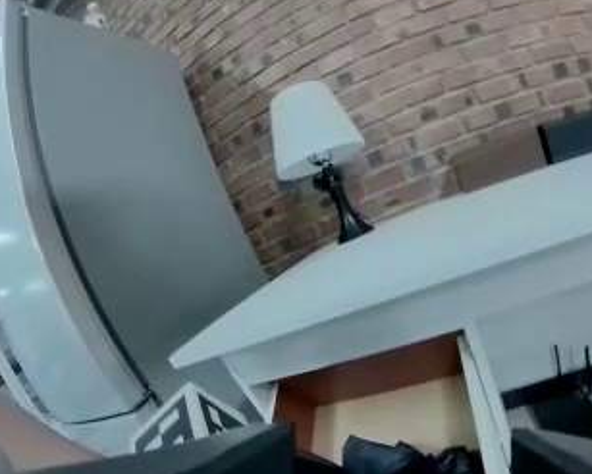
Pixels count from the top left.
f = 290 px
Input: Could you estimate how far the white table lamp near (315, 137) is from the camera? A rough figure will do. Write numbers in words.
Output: sixty centimetres
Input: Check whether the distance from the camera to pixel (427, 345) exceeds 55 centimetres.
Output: no
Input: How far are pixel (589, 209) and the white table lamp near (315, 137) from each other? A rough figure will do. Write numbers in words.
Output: fifty-one centimetres
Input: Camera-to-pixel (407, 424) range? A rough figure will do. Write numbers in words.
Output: thirty-three centimetres
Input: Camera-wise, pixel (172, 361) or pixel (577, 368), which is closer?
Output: pixel (172, 361)
